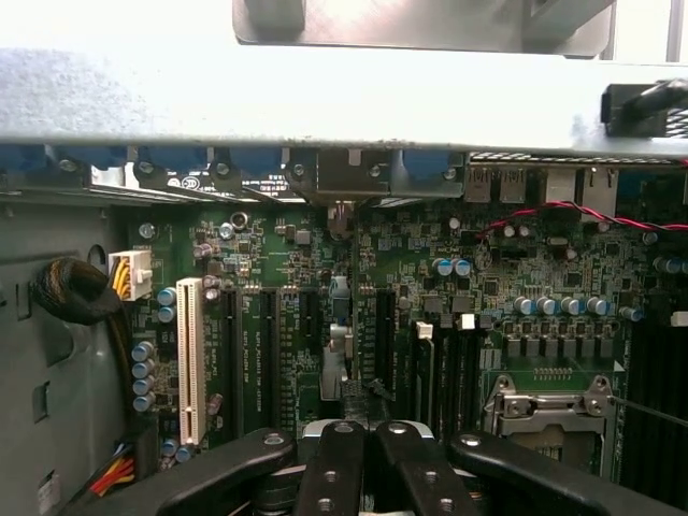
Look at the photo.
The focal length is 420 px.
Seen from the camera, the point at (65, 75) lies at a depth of 0.070 meters.
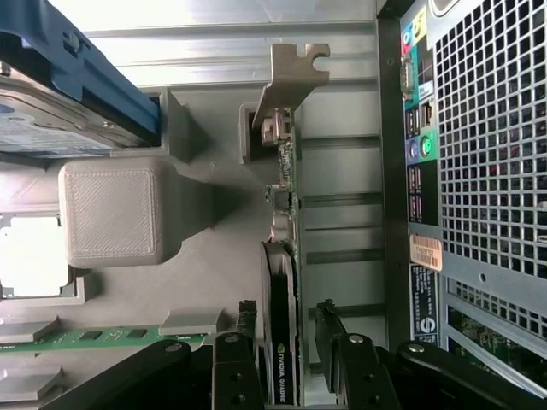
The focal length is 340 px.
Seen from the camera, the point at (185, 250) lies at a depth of 0.229 meters.
